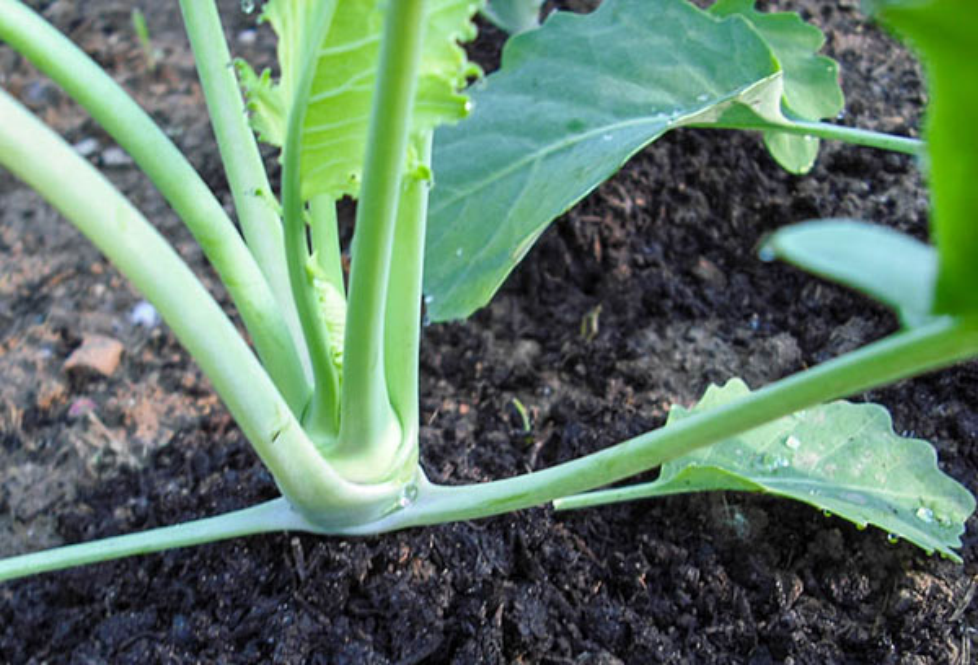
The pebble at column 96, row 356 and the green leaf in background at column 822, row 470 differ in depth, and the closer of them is the green leaf in background.
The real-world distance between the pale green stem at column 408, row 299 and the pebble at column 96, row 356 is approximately 16.2 cm.
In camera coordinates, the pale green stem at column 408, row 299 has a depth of 36.0 cm.
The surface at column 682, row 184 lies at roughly 51.0 cm from the camera.
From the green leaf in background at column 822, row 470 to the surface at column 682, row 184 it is 15.6 cm.
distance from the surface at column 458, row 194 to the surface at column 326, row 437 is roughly 7.8 cm
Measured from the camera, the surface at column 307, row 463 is 34.4 cm away.
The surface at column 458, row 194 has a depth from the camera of 39.6 cm.
